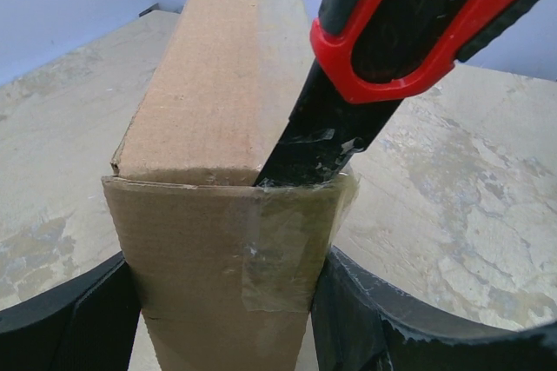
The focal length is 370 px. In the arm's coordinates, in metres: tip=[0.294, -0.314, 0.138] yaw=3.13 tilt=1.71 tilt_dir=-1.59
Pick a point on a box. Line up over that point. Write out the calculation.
Box: at (221, 235)
Going straight down, the gripper lands at: (231, 246)
Offset right in the picture ≈ 0.001 m
Offset up in the picture ≈ -0.028 m (measured in the arm's xy plane; from this camera angle, the point appears above the landing spot)
Picture right, in the arm's axes = (cos(yaw), sin(yaw)) = (cos(3.13), sin(3.13)) = (-1.000, 0.012)
Picture up, in the arm's axes = (-sin(yaw), cos(yaw)) = (-0.012, -1.000)
Move = offset right × picture right + offset up × picture up = 0.001 × (-1.000, 0.012) + (-0.028) × (-0.012, -1.000) = (-0.001, 0.028) m
Goal = tip + move = (0.294, -0.314) + (-0.001, 0.028) = (0.293, -0.286) m
Distance to move = √((-0.001)² + 0.028²) = 0.028 m
Lined up already (within 0.02 m)? 0.028 ≥ 0.02, so no
